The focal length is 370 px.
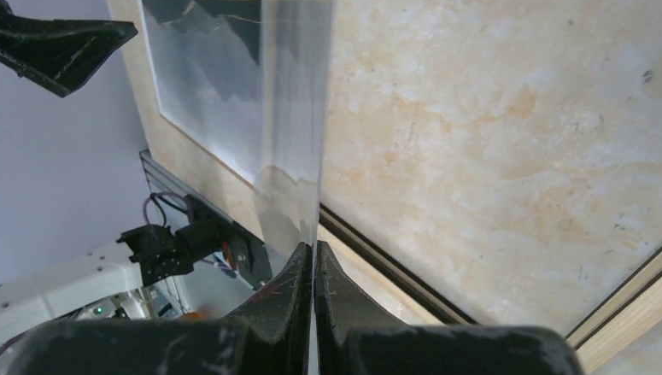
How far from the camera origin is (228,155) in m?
0.503

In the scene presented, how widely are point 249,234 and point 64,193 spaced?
441 millimetres

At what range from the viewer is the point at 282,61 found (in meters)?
0.352

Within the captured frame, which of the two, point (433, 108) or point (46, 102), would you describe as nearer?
point (433, 108)

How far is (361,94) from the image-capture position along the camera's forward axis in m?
0.306

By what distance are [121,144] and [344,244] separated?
618 mm

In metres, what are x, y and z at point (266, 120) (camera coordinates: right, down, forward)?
(-0.071, -0.074, 0.407)

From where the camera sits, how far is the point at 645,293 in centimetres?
21.4

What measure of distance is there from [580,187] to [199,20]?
412mm

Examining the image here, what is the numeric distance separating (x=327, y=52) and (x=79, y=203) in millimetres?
691

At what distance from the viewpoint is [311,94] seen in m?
0.343

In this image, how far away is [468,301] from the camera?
309 millimetres

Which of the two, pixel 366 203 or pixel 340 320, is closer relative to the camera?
pixel 340 320

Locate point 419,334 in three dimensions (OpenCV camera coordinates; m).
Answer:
(0.008, 0.013, 0.033)

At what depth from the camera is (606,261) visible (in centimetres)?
22.2

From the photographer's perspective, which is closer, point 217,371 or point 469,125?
point 217,371

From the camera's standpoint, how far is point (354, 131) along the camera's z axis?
12.88 inches

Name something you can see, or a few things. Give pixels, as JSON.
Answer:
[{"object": "thin clear sheet", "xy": [295, 117]}]
